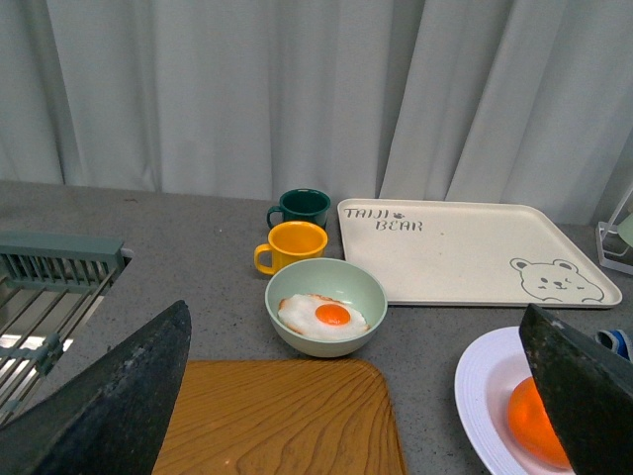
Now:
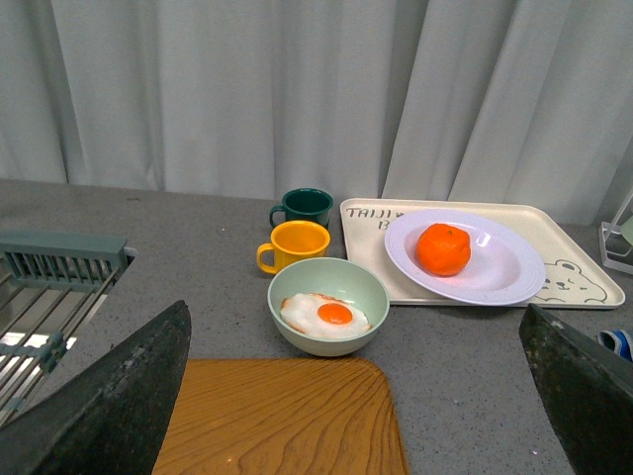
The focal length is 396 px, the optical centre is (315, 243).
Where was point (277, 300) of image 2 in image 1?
[274, 301]
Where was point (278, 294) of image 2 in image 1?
[275, 295]
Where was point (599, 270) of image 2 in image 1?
[596, 270]
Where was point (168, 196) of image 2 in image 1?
[165, 197]
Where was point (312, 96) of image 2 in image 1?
[309, 96]
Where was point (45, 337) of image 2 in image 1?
[42, 339]
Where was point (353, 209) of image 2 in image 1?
[351, 209]
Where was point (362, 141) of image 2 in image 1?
[359, 141]
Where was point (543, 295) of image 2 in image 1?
[540, 294]
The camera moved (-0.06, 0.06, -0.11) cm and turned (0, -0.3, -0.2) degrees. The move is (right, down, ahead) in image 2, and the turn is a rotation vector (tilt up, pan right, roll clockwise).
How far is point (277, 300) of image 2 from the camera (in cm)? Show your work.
Same point in image 1: (274, 301)
Lens distortion: small
Corrected for the turn = (274, 301) rotated by (0, 0.3, 0.2) degrees = (276, 301)
Parallax in x = 276 - 277 = -1 px, too small to triangulate
Estimated depth ≈ 44.8 cm
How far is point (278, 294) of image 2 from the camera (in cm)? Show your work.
Same point in image 1: (275, 295)
Lens distortion: small
Corrected for the turn = (275, 295) rotated by (0, 0.3, 0.2) degrees = (277, 295)
Parallax in x = 277 - 278 = -1 px, too small to triangulate
Estimated depth ≈ 45.5 cm
